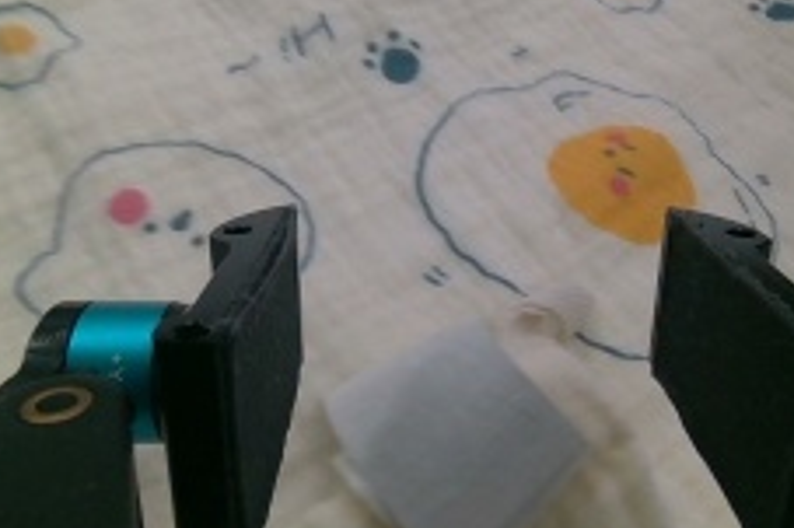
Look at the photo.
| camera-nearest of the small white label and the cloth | The small white label. |
